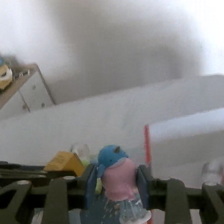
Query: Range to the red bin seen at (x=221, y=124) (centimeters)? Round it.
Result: The camera is separated from the red bin seen at (x=221, y=124) by 32 cm.
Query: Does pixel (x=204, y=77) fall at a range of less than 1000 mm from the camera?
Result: Yes
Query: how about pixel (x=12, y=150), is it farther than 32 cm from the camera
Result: Yes
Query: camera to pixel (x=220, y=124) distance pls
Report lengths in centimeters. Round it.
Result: The camera is separated from pixel (x=220, y=124) by 32 cm.
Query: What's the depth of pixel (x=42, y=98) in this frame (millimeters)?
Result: The distance between the lens and pixel (x=42, y=98) is 1350 mm.
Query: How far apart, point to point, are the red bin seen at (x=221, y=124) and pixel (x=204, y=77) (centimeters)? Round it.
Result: From the red bin seen at (x=221, y=124) to pixel (x=204, y=77) it is 34 cm.
